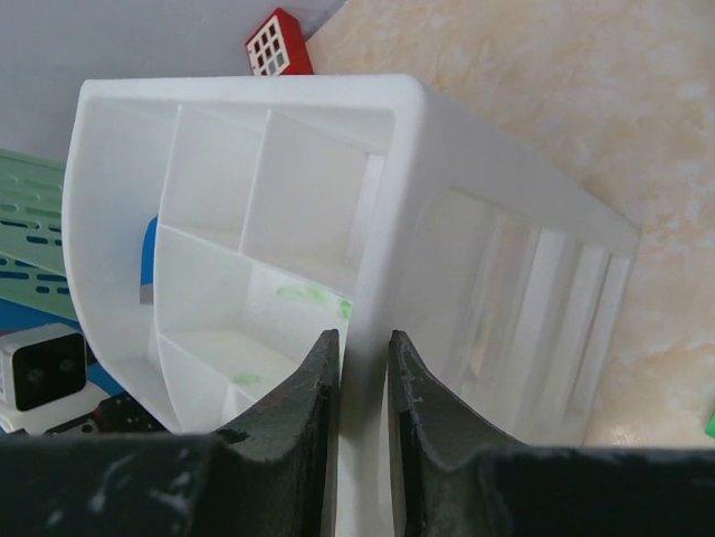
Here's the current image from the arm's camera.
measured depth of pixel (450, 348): 17.0 cm
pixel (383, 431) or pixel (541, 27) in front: Pixel (383, 431)
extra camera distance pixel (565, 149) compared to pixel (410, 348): 23.7 cm
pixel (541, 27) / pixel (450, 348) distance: 32.6 cm
